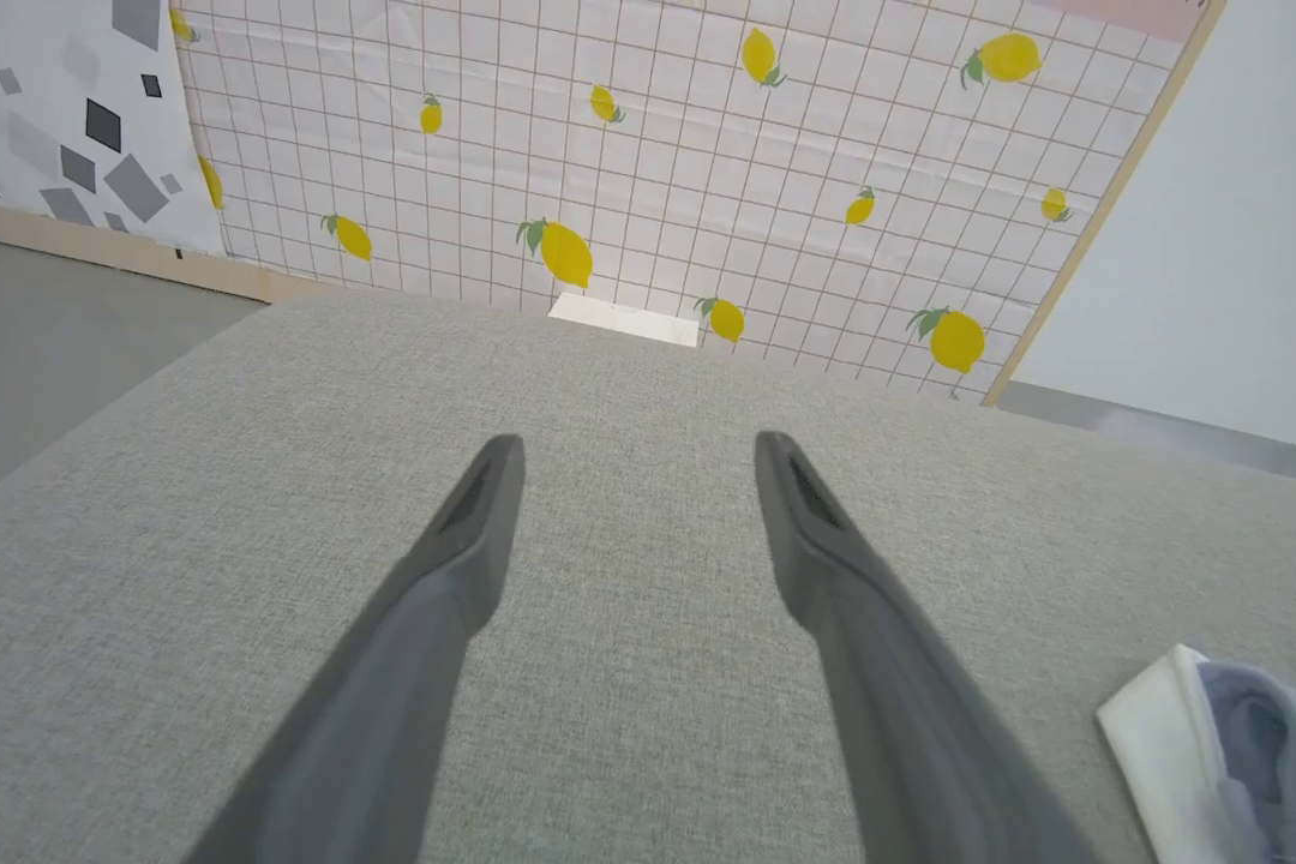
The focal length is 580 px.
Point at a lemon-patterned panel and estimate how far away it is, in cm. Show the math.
Location: (691, 144)
Endpoints: (223, 202), (1101, 202)
Apparent size = 1101 - 223 = 878 px
Actual size ≈ 126.7 cm
Depth = focal length · actual size / apparent size = 580 · 126.7 / 878 = 83.7 cm
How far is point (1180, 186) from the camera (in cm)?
84.2
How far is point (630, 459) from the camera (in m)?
0.277
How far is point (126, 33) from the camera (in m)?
0.779
